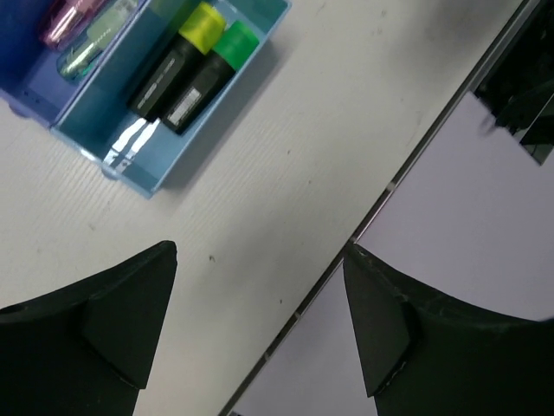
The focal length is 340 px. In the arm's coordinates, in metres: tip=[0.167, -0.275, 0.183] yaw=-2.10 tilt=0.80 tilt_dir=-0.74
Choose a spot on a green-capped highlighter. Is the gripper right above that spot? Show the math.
Green-capped highlighter: pixel (237, 43)
Spot straight below the gripper: (226, 210)
Error right in the image ≈ 0.008 m
Error up in the image ≈ 0.139 m
Image right, in the arm's axes = (cos(yaw), sin(yaw)) = (cos(-2.10), sin(-2.10)) = (-0.505, -0.863)
Image up, in the arm's axes = (-sin(yaw), cos(yaw)) = (0.863, -0.505)
Move = error right · image right + error up · image up = 0.008 · (-0.505, -0.863) + 0.139 · (0.863, -0.505) = (0.116, -0.077) m
New position = tip + move = (0.167, -0.275) + (0.116, -0.077) = (0.283, -0.352) m
Distance to move = √(0.116² + (-0.077)²) = 0.139 m
Lined up (within 0.02 m)? 0.139 ≥ 0.02, so no
